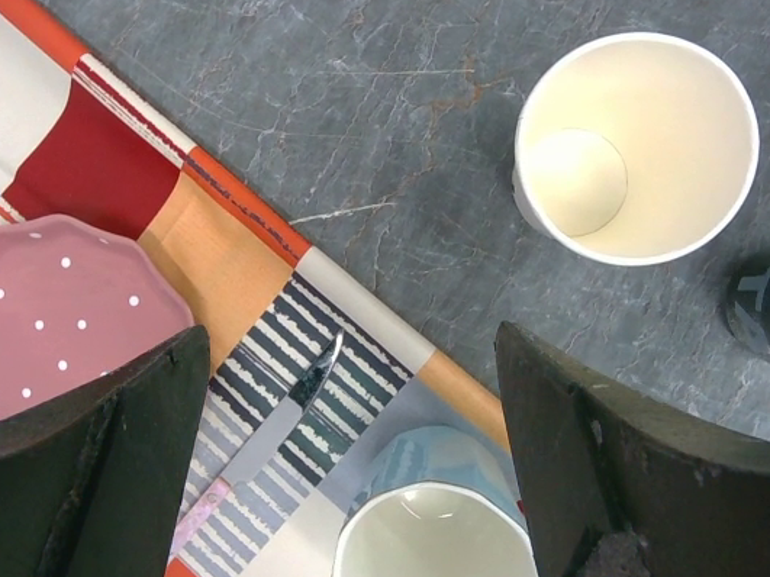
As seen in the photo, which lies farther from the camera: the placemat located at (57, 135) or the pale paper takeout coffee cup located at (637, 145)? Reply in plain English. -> As for the placemat located at (57, 135) and the pale paper takeout coffee cup located at (637, 145), the farther away is the placemat.
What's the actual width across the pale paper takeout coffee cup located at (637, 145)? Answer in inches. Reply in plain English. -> In reality, the pale paper takeout coffee cup located at (637, 145) is 3.5 in wide.
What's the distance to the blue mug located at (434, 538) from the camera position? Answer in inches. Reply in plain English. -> Seen from the camera, the blue mug located at (434, 538) lies at a depth of 12.2 in.
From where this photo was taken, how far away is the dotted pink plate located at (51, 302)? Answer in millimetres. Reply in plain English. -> The dotted pink plate located at (51, 302) sits 357 mm from the camera.
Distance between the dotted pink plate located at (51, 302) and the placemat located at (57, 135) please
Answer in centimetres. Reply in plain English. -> A string stretched from the dotted pink plate located at (51, 302) to the placemat located at (57, 135) would measure 10.7 cm.
